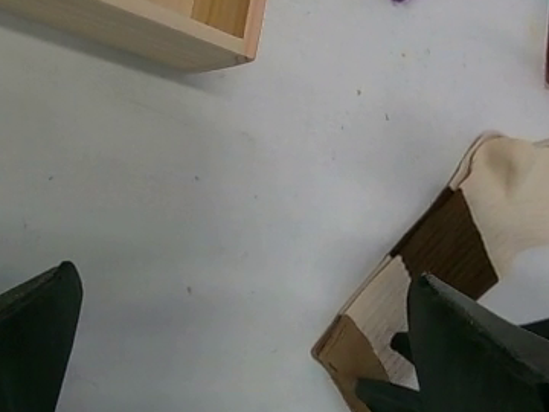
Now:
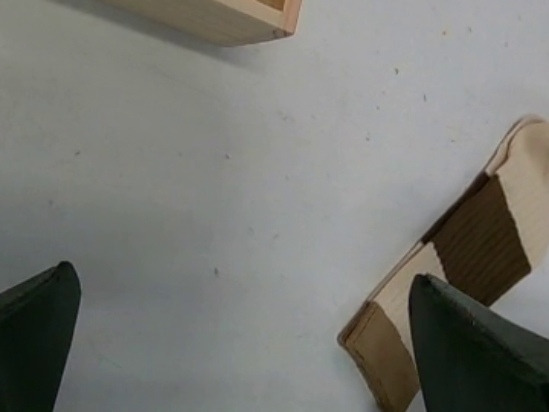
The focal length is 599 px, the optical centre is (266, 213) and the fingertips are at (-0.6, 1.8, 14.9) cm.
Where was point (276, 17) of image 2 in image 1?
[238, 44]
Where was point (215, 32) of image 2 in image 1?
[181, 60]
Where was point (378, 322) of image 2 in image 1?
[350, 335]
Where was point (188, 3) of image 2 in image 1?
[153, 34]
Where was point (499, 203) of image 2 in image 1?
[464, 216]
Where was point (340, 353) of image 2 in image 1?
[314, 366]
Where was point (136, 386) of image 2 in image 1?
[113, 405]
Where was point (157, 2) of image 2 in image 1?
[124, 33]
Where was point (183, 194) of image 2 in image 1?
[154, 215]
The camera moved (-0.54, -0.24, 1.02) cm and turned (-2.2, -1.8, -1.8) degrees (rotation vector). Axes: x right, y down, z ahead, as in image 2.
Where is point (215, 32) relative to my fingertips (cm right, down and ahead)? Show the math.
Match in image 1: (181, 60)
Lens distortion: small, but there's too little parallax to triangulate reliably
Depth ≈ 23.2 cm
Right of the camera = (x - centre x) × depth / focal length = (215 - 266) × 23.2 / 599 = -2.0 cm
Down from the camera = (y - centre y) × depth / focal length = (32 - 213) × 23.2 / 599 = -7.0 cm
Offset = (right, down, depth) - fingertips = (-2.0, -7.0, 23.2) - (-0.6, 1.8, 14.9) = (-1.4, -8.8, 8.3) cm
If I closed now, would that point be between the fingertips? no
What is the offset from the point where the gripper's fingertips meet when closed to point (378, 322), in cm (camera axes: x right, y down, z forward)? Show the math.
Match in image 1: (350, 335)
Lens distortion: small
Without the rotation = (350, 335) rotated by (2.2, 1.8, 1.8) degrees = (365, 315)
Disparity in x = 365 - 378 = -13 px
Pixels from centre = 365 - 266 = 99 px
Depth = (focal length × move right - pixels from centre × move ahead) / disparity = (599 × (-0.54) - 99 × 1.02) / (-13) = (-323.46 - 100.98) / (-13) = -424.44 / (-13) = 32.6 cm
Right of the camera = (x - centre x) × depth / focal length = (378 - 266) × 32.6 / 599 = 6.1 cm
Down from the camera = (y - centre y) × depth / focal length = (322 - 213) × 32.6 / 599 = 5.9 cm
Offset = (right, down, depth) - fingertips = (6.1, 5.9, 32.6) - (-0.6, 1.8, 14.9) = (6.7, 4.1, 17.7) cm
If I closed now, would that point be between the fingertips? no
